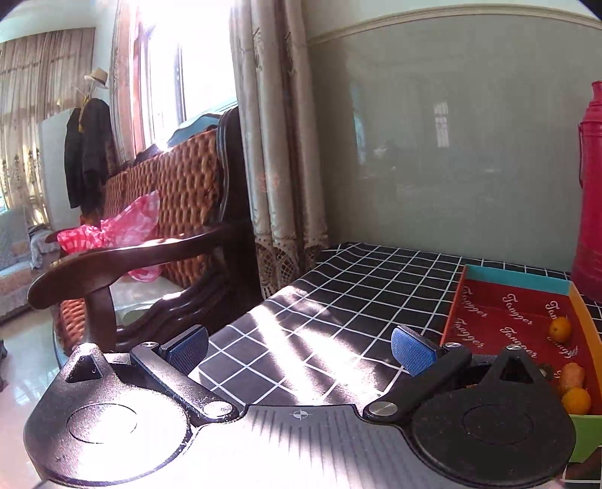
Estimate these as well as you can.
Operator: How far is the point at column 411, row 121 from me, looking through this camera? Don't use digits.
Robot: Fifty-one centimetres.
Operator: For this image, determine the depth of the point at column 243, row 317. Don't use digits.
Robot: Thirty-eight centimetres.
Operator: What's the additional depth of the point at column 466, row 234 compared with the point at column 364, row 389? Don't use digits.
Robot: Twenty-eight centimetres.
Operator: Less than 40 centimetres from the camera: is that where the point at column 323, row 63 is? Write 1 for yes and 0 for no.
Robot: 0
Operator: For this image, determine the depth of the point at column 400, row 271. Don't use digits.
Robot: Forty-eight centimetres.
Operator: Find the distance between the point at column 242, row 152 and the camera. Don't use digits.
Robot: Seventy-one centimetres.
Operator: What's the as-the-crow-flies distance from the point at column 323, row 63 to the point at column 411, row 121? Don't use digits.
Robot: Twenty-eight centimetres.
